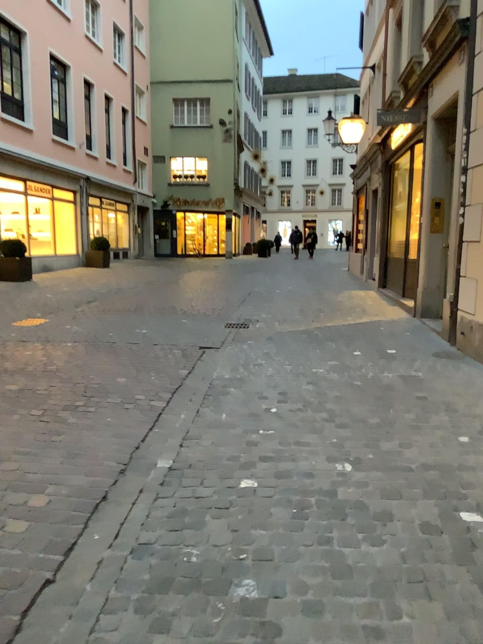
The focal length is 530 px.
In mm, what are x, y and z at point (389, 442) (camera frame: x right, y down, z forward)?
(890, 762, 3162)

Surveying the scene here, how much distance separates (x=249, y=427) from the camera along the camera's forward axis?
3447mm

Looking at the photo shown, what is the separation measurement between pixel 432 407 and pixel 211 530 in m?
2.12

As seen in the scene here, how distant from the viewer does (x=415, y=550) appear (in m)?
2.10

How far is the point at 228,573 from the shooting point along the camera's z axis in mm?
1976

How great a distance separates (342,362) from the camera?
499cm

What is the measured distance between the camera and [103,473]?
9.11ft

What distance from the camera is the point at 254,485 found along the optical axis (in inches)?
105

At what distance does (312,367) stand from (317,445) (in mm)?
1723

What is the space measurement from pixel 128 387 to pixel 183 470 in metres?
1.50

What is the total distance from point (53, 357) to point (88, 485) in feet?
8.08

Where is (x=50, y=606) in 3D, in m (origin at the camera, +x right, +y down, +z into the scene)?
(-0.65, 1.00, 1.82)

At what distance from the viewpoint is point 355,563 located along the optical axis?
6.66 ft

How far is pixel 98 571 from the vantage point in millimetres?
2008

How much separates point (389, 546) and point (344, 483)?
1.81 feet

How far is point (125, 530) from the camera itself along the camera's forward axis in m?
2.27

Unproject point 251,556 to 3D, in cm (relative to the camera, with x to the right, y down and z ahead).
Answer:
(4, 94, 208)
